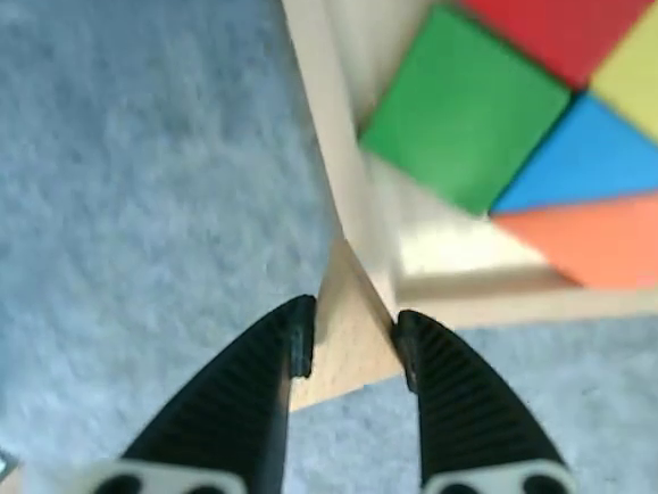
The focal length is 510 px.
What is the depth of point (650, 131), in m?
0.114
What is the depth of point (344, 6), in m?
0.112
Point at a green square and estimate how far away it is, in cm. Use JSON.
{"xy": [466, 109], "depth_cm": 11.7}
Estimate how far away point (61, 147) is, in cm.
15.0
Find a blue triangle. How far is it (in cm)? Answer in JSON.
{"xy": [594, 157], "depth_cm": 11.8}
